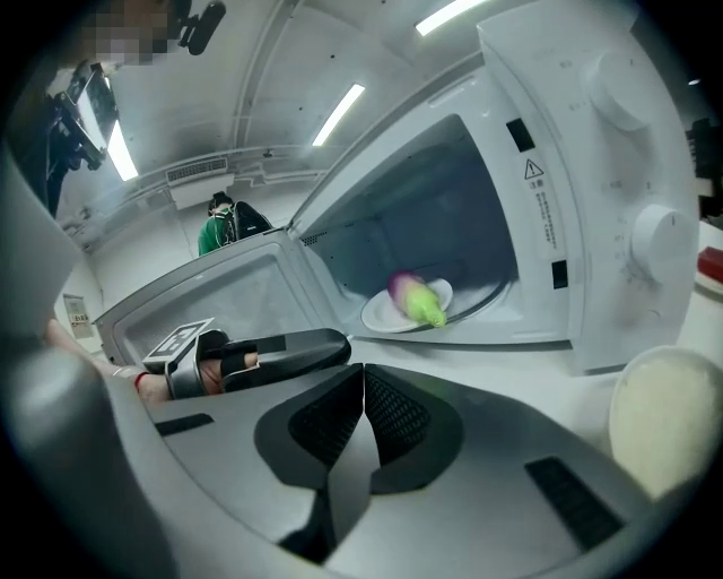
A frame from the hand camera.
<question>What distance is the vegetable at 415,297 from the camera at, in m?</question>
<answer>0.139</answer>
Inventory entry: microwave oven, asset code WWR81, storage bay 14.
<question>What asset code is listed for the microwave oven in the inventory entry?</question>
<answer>WWR81</answer>
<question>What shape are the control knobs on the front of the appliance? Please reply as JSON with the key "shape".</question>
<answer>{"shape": "round"}</answer>
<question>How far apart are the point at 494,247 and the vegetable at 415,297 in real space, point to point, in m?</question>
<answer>0.281</answer>
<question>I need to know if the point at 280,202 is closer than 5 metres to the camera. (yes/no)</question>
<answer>Yes</answer>
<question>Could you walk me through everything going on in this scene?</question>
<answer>A gripper with dark textured jaws is in front of an open white microwave, which has a purple and green vegetable-like item on a white plate inside. Another gripper with a black and white marker is by the microwave door, with a person's hand at it, and a white container sits on the right. In the background, someone in green stands in a room with bright ceiling lights.</answer>
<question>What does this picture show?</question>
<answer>It shows a wide-angle view from a gripper facing an open white microwave with a colourful vegetable-like item on a plate inside.</answer>
